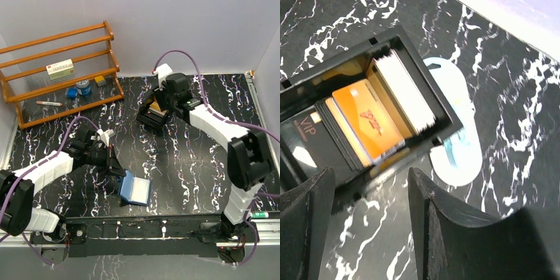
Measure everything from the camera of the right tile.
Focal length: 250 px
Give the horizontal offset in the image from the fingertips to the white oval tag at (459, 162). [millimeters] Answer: 109 millimeters right
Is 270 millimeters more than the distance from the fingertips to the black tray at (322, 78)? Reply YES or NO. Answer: YES
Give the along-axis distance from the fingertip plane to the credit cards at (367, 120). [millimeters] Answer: approx. 121 millimeters
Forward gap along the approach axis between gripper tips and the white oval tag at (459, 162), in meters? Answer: approx. 0.107 meters
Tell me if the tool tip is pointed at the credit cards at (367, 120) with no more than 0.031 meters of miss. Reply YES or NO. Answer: NO
